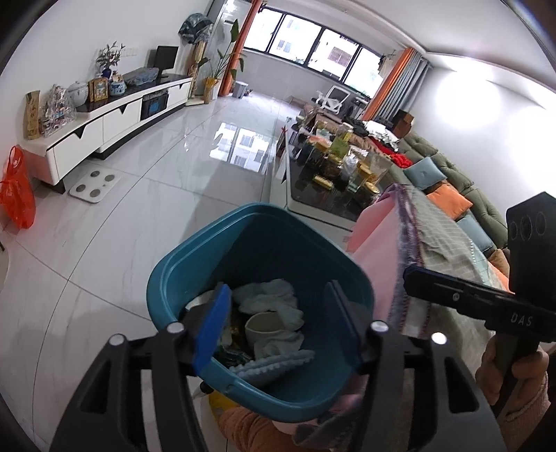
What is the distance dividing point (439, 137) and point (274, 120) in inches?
92.54

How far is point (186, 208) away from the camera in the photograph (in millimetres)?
1072

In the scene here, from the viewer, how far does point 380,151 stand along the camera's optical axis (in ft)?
7.11

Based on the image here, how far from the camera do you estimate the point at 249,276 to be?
300 mm

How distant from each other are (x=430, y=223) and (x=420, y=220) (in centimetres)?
3.5

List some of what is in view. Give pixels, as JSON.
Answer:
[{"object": "pale cup", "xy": [264, 327]}]

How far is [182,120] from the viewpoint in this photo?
5.951ft

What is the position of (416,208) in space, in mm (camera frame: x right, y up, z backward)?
(243, 41, -322)

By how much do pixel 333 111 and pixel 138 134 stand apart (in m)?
3.18

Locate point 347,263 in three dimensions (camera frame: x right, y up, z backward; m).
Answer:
(0.082, -0.039, -0.246)

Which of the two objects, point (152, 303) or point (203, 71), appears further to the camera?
point (203, 71)

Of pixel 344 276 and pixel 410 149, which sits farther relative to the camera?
pixel 410 149

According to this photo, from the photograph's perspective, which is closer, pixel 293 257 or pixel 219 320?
pixel 219 320

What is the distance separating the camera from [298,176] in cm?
92.9

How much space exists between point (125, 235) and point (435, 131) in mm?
3527

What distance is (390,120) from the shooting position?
2892mm

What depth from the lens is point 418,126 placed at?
99.44 inches

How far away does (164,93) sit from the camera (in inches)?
57.21
